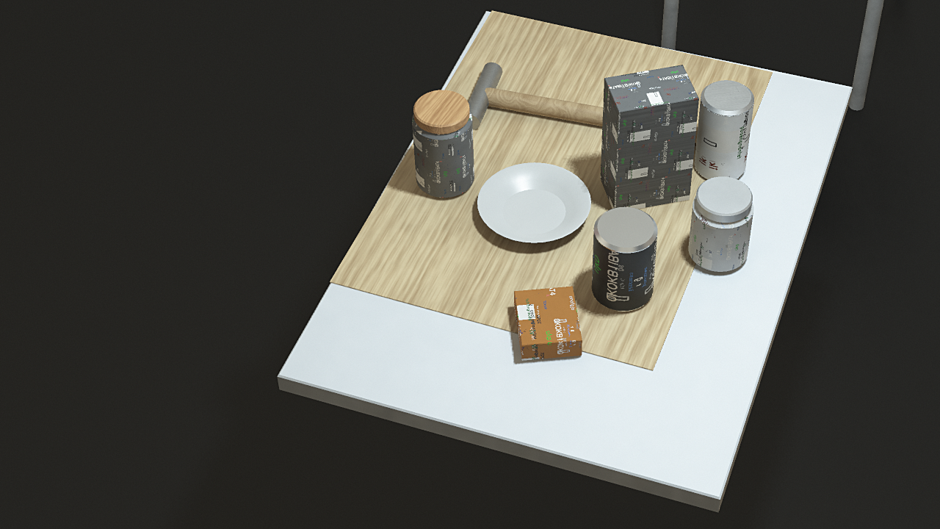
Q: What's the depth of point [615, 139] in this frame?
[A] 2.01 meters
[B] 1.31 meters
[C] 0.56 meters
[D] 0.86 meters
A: A
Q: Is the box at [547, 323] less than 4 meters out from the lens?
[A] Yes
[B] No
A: A
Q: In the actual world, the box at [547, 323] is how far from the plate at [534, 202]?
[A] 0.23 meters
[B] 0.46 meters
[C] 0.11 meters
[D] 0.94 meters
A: A
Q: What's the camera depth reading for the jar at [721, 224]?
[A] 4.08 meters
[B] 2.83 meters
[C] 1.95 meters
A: C
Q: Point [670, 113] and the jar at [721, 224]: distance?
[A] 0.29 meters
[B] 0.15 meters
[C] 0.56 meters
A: B
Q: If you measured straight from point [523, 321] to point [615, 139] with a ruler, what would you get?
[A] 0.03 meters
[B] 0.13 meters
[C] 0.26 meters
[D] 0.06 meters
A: C
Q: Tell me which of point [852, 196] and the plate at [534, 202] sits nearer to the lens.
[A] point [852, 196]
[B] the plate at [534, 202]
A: B
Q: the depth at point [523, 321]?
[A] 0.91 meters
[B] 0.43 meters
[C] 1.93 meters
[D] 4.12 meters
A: C
